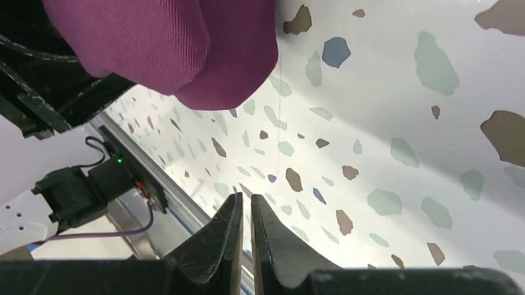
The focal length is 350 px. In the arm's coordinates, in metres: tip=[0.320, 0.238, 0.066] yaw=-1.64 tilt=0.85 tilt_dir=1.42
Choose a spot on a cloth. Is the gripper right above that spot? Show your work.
Cloth: at (172, 14)
Spot straight below the gripper: (332, 139)
Offset right in the picture ≈ -0.021 m
Offset up in the picture ≈ 0.077 m
Picture right, in the arm's axes = (cos(yaw), sin(yaw)) = (cos(-1.64), sin(-1.64)) = (-0.069, -0.998)
Picture up, in the arm's axes = (-sin(yaw), cos(yaw)) = (0.998, -0.069)
Move = offset right × picture right + offset up × picture up = -0.021 × (-0.069, -0.998) + 0.077 × (0.998, -0.069) = (0.078, 0.016) m
Target = tip + move = (0.320, 0.238) + (0.078, 0.016) = (0.398, 0.254) m
Distance to move = √(0.078² + 0.016²) = 0.080 m
Lined up (within 0.02 m)? 0.080 ≥ 0.02, so no
